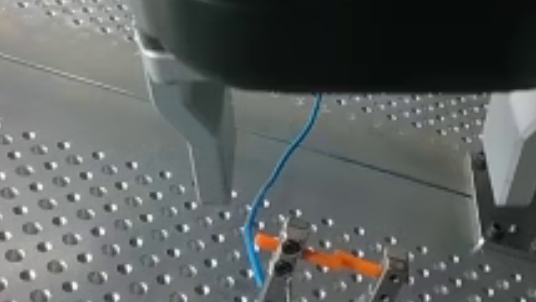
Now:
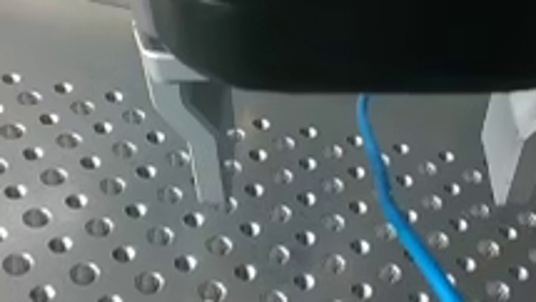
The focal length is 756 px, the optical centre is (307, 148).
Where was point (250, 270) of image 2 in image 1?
[205, 289]
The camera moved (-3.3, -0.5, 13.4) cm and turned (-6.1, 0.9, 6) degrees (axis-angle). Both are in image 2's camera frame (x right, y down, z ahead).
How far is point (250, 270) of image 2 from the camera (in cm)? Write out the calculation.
In image 1: (205, 289)
Lens distortion: small
Corrected for the turn = (205, 289) rotated by (6.1, -0.9, -6) degrees = (205, 218)
Parallax in y = 218 − 270 = -52 px
Pixels from centre = 218 − 148 = 70 px
Depth = (focal length × move down − pixels from centre × move ahead) / parallax = (756 × (-0.5) − 70 × 13.4) / (-52) = (-378 − 938) / (-52) = -1316 / (-52) = 25.3 cm
